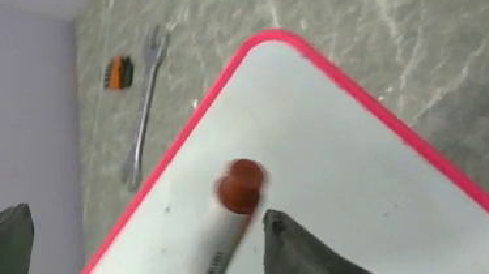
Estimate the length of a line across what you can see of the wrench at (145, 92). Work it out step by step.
Actual span ≈ 22.6 cm
Edge pixels: (127, 187), (159, 26)
Span in the image = sqrt((159 - 127)^2 + (187 - 26)^2) = 164 px
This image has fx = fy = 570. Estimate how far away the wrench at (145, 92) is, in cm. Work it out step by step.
Depth = focal length * actual span / span in the image = 570 * 22.6 / 164 = 78.5 cm
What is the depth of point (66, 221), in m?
0.941
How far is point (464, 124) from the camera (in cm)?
40.0
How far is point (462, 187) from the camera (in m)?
0.285
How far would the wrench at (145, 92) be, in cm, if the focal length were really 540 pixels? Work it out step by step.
Depth = focal length * actual span / span in the image = 540 * 22.6 / 164 = 74.4 cm
